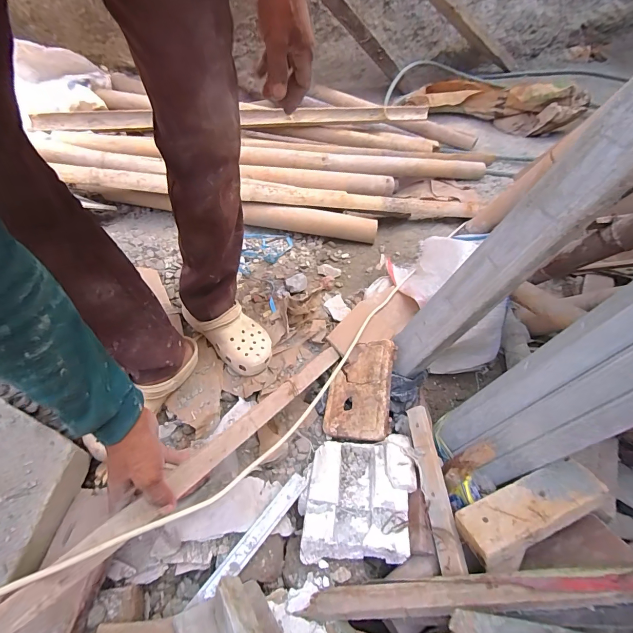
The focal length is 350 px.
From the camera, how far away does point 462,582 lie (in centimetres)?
42.3

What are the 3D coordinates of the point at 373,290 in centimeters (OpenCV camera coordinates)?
(13.8, -6.4, 85.0)

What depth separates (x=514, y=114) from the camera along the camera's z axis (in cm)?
156.0

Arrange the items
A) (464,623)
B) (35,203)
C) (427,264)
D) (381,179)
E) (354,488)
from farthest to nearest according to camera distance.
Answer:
(381,179)
(427,264)
(354,488)
(35,203)
(464,623)

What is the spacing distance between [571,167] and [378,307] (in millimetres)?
452

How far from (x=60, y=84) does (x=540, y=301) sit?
4.908 feet

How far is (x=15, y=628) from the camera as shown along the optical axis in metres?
0.319

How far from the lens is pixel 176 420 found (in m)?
0.663

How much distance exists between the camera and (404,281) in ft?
2.889

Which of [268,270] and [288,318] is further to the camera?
[268,270]

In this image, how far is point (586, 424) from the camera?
1.397 ft

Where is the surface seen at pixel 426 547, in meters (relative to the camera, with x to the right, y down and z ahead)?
(0.149, 0.315, 0.478)

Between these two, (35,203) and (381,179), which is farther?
(381,179)

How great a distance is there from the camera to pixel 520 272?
1.527 ft

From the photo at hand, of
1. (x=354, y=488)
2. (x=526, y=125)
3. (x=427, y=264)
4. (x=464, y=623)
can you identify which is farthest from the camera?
(x=526, y=125)

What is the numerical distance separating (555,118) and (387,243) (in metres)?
1.108

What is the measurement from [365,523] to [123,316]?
1.604 feet

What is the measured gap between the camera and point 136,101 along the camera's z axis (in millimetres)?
1280

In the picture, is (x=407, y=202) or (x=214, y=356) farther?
(x=407, y=202)

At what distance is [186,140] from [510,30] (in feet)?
7.516

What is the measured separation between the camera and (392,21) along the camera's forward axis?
1618mm

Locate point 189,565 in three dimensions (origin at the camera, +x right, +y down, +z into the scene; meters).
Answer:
(-0.181, 0.356, 0.500)

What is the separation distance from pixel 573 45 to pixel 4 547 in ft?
10.060
